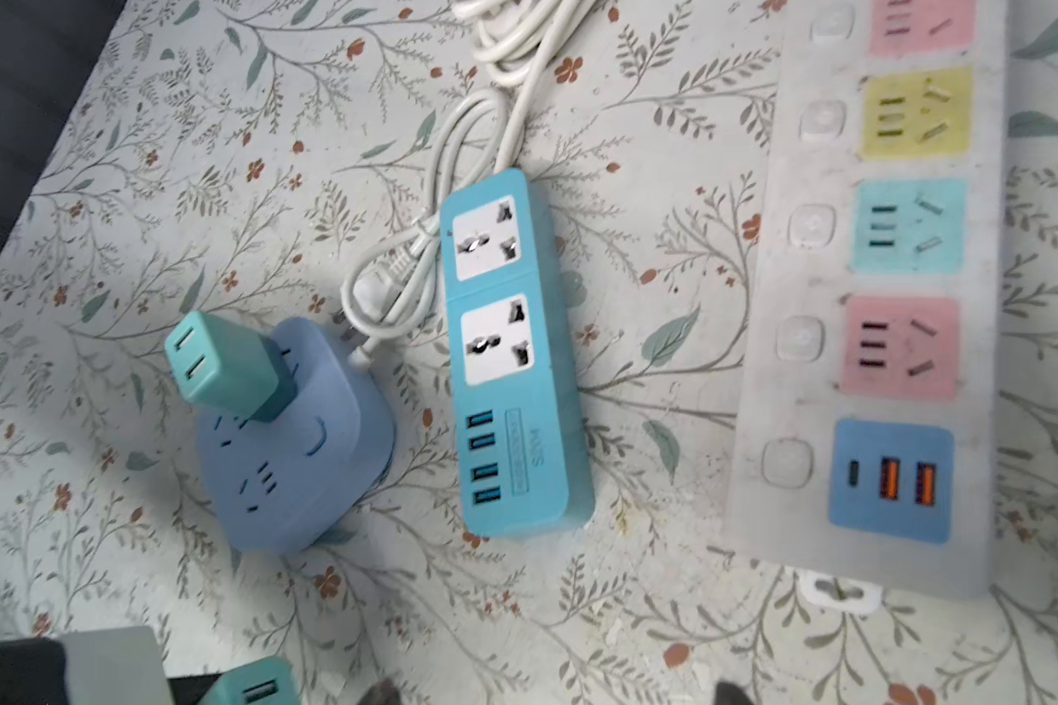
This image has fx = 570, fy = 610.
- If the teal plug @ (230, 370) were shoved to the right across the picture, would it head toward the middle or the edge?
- The middle
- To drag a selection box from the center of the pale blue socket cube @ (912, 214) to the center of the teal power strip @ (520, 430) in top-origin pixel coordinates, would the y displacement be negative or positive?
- Positive
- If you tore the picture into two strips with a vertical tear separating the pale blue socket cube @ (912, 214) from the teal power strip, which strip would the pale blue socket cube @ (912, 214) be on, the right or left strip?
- Right
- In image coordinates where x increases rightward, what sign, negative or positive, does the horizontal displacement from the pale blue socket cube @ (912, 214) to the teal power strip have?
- Negative
